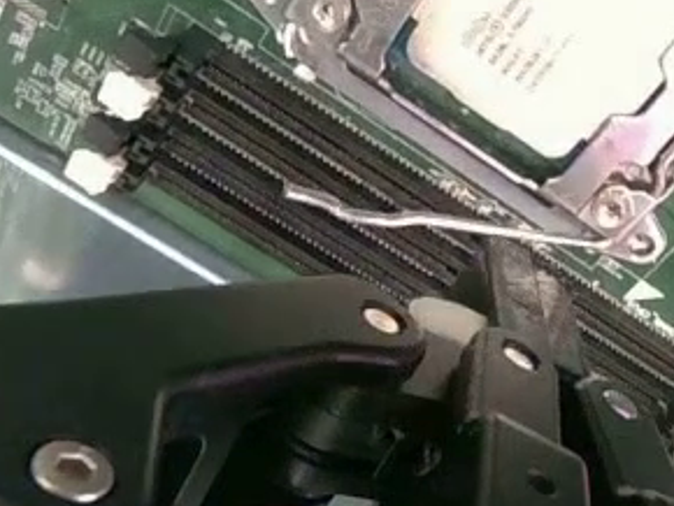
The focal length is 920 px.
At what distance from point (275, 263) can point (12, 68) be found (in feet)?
0.233

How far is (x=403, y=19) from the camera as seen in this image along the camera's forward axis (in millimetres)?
179

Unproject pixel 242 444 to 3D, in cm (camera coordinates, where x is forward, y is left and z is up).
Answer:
(11.0, 1.1, -2.3)

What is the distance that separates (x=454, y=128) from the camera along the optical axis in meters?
0.191

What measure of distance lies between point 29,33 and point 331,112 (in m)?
0.067

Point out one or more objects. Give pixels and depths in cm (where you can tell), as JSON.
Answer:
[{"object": "thin wire lever", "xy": [407, 217]}, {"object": "cpu", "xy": [568, 8], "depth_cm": 16.9}]

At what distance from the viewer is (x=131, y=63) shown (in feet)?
0.616

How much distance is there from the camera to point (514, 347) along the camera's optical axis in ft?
0.414

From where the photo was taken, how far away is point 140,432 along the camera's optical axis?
81mm

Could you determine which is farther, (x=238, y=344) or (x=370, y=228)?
(x=370, y=228)

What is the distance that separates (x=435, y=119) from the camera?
191 mm

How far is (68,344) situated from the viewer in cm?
8.8

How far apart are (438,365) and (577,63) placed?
0.079m

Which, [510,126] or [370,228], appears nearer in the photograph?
[510,126]

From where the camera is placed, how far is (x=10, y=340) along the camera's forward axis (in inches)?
3.35

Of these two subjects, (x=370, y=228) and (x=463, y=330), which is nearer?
(x=463, y=330)

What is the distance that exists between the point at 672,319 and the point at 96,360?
0.155 meters

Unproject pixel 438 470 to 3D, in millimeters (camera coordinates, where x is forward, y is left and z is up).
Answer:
(104, -12, -25)
